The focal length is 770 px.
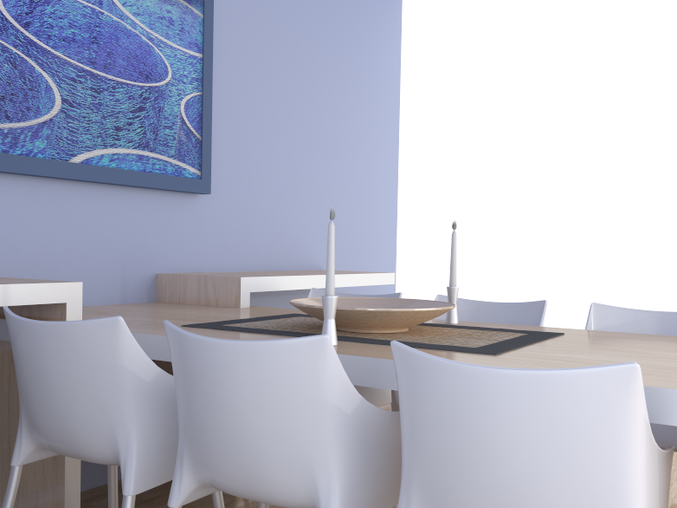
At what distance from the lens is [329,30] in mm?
4384

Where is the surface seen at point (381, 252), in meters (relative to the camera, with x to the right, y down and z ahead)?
(0.28, -0.01, 4.95)

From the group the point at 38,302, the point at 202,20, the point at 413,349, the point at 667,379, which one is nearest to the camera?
the point at 413,349

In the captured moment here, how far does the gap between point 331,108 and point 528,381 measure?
11.1 ft

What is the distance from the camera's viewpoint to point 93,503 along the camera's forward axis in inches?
112

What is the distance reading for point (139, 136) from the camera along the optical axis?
3.10 meters

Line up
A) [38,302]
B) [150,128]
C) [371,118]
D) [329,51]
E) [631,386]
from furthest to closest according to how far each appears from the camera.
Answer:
[371,118], [329,51], [150,128], [38,302], [631,386]

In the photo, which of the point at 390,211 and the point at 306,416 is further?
the point at 390,211

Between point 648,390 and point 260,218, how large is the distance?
2.70 metres

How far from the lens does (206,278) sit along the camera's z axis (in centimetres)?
314

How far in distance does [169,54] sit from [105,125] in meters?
0.48

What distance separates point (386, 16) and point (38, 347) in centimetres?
368

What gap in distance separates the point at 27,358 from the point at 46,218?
1.03 m

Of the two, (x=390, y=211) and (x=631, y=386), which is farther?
(x=390, y=211)

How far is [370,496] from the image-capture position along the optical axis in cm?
162

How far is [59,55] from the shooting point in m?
2.78

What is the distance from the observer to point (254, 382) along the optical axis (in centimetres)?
153

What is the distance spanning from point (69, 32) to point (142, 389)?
156 centimetres

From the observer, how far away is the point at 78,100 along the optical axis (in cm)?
285

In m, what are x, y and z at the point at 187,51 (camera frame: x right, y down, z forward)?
(-0.65, -0.86, 3.33)

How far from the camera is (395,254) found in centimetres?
512

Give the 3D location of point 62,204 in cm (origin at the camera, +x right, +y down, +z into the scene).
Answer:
(-102, -18, 288)

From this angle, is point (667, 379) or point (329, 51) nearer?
point (667, 379)
